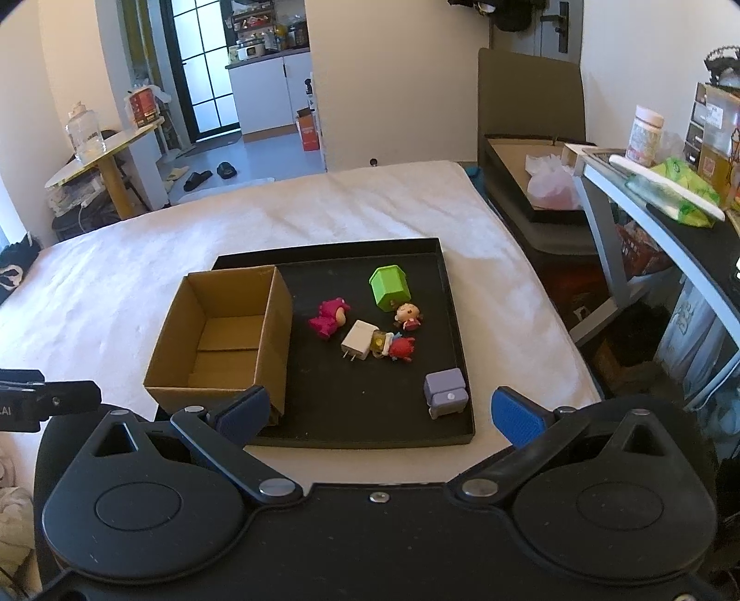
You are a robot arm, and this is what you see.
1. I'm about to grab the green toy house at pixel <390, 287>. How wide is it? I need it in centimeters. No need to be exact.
5 cm
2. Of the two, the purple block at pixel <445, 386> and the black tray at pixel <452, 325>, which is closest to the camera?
the purple block
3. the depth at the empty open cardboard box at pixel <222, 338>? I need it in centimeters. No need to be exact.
48 cm
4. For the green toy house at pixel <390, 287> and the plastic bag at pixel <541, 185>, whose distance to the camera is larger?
the plastic bag
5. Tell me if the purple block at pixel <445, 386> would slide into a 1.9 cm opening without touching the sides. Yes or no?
no
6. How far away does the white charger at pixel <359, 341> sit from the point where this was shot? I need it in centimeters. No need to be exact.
46 cm
